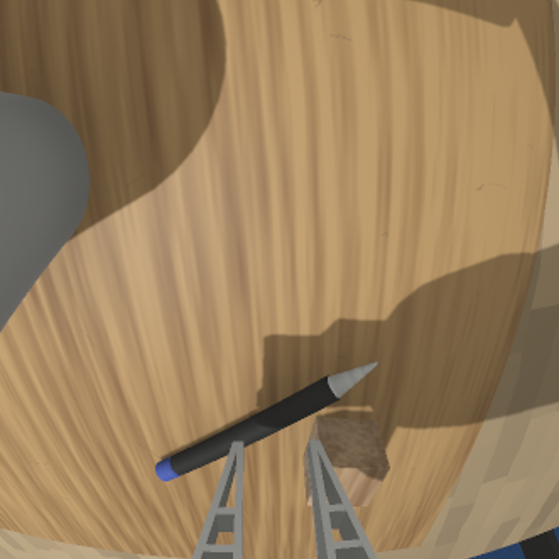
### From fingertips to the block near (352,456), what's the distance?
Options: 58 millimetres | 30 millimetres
30 millimetres

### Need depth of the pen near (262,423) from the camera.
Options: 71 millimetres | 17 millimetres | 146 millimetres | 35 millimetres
146 millimetres

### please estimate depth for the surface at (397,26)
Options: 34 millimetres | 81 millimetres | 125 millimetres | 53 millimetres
81 millimetres

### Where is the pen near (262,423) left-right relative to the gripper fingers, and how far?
4 millimetres left

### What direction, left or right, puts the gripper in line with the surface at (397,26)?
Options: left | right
right

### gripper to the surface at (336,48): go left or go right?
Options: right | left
right

